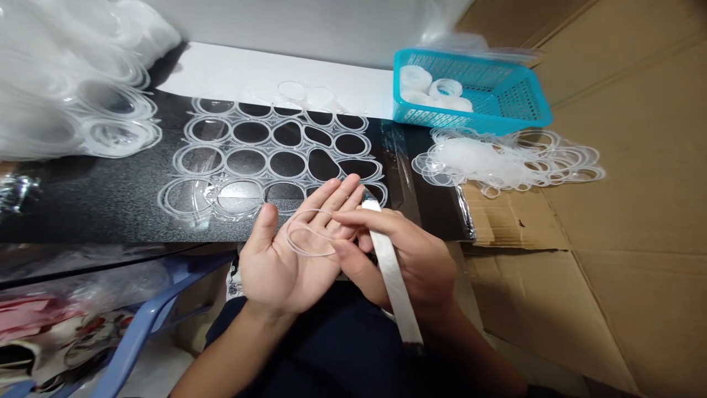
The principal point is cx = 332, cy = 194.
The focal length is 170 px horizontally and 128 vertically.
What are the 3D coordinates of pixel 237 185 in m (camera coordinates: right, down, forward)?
(-0.138, -0.018, 0.249)

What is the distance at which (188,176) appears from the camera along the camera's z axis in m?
0.24

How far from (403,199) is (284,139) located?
238 mm

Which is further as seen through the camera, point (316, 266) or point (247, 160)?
point (247, 160)

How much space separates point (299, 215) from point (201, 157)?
0.691 feet

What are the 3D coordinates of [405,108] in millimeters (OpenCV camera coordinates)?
(124, -197, 293)

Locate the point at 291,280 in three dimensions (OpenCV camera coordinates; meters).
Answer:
(-0.035, 0.097, 0.149)

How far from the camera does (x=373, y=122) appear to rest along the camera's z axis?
335 mm

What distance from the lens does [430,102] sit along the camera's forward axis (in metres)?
0.32

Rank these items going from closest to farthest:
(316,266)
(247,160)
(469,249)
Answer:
(316,266) < (247,160) < (469,249)

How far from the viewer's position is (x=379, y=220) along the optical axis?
10.9 cm

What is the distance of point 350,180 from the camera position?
17.8cm

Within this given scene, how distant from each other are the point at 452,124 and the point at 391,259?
363 mm

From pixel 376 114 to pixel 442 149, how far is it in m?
0.15

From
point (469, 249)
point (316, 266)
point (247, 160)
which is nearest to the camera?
point (316, 266)

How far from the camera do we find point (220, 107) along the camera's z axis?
0.950 feet

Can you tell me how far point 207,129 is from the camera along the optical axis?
27.5 cm

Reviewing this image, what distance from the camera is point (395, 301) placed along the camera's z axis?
11.7 centimetres

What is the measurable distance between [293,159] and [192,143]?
15.2 centimetres

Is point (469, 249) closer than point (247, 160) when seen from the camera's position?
No

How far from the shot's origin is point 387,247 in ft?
0.40

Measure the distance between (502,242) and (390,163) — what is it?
246 millimetres
